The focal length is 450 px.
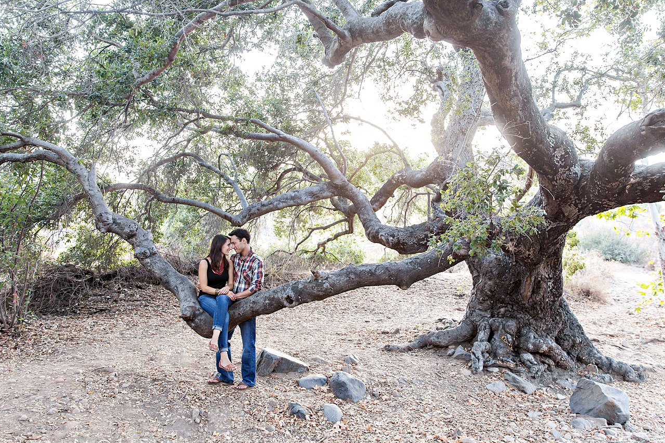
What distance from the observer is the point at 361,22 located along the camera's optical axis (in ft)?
13.6

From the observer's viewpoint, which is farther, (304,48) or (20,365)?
(304,48)

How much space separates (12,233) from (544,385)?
6.63m

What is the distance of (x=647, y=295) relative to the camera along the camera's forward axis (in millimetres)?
8842

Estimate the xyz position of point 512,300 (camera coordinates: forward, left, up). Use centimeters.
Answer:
(534, -214, -93)

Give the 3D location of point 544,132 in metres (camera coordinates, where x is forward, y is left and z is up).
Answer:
(3.72, -1.78, 0.75)

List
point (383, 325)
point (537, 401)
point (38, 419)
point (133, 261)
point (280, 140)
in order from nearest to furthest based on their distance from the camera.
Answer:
1. point (38, 419)
2. point (537, 401)
3. point (280, 140)
4. point (383, 325)
5. point (133, 261)

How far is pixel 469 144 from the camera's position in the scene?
6.10 metres

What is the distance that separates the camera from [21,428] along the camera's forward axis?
126 inches

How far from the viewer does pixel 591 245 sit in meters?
13.8

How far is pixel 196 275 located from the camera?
9112 millimetres

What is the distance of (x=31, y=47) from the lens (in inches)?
162

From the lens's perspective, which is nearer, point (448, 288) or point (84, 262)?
point (84, 262)

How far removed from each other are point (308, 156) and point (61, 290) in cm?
454

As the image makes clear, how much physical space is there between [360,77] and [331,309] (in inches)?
163

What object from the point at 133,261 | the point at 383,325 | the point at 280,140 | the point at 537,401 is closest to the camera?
the point at 537,401

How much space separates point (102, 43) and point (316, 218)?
5.25 metres

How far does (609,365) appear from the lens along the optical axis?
196 inches

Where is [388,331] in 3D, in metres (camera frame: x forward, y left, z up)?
(6.47, -0.80, -1.57)

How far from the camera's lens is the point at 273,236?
12.2m

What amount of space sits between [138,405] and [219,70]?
4454mm

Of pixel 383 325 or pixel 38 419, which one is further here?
pixel 383 325

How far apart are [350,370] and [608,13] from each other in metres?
4.65
